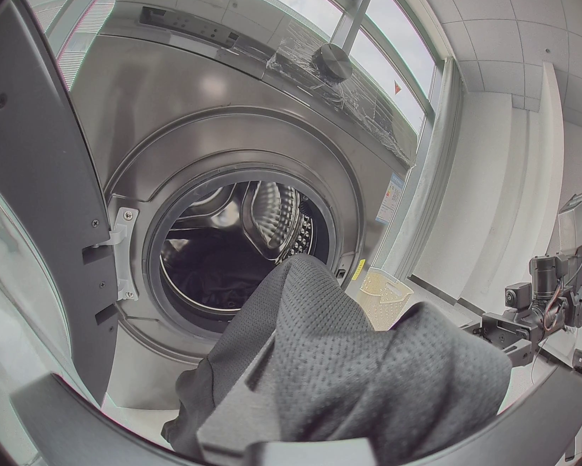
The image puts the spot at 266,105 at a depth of 19 centimetres.
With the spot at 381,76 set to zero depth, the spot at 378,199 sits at -73 centimetres.
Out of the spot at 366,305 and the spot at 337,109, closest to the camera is the spot at 337,109.
